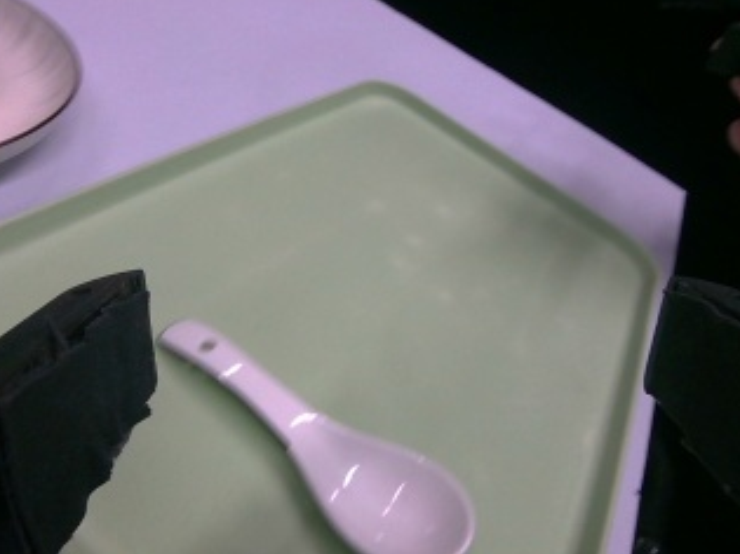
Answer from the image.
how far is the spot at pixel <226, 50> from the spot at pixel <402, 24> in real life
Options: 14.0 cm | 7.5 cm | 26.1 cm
26.1 cm
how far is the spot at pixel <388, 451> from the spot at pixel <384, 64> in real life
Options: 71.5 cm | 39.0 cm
39.0 cm
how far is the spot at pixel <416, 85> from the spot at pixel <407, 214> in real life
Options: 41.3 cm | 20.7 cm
20.7 cm
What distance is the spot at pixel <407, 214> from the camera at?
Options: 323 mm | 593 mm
323 mm
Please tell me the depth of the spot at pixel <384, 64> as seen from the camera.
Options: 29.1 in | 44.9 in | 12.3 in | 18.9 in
18.9 in
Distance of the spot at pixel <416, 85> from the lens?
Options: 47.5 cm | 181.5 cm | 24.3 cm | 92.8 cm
47.5 cm
